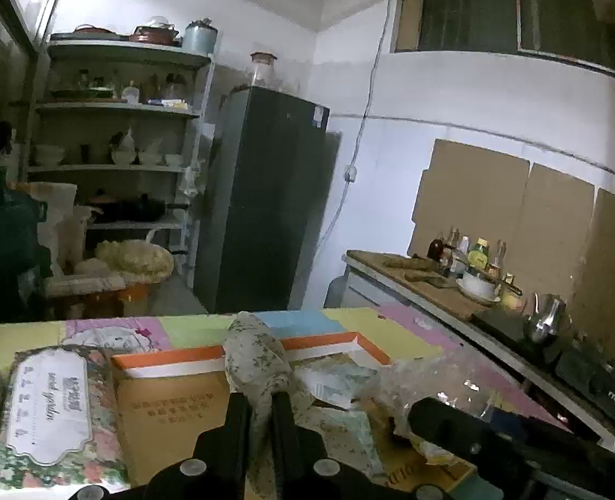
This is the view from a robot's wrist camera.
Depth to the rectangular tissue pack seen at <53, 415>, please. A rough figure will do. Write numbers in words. Fourteen centimetres
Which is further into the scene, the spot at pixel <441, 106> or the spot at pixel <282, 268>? The spot at pixel <282, 268>
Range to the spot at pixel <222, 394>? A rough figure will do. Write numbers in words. Twenty-eight centimetres
